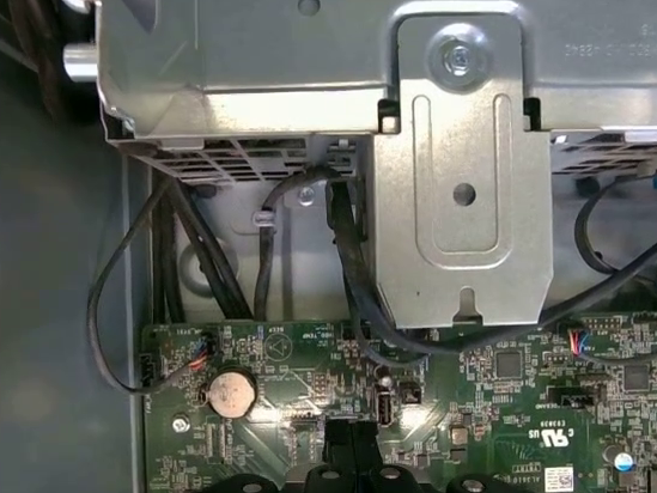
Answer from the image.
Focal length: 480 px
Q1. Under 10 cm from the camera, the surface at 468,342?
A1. no

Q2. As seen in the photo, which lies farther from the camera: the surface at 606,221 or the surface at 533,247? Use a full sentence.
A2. Between the surface at 606,221 and the surface at 533,247, the greater distance from the camera belongs to the surface at 606,221.

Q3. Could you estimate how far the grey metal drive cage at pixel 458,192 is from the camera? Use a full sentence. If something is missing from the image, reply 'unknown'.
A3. The photo places the grey metal drive cage at pixel 458,192 at a depth of 12.9 cm.

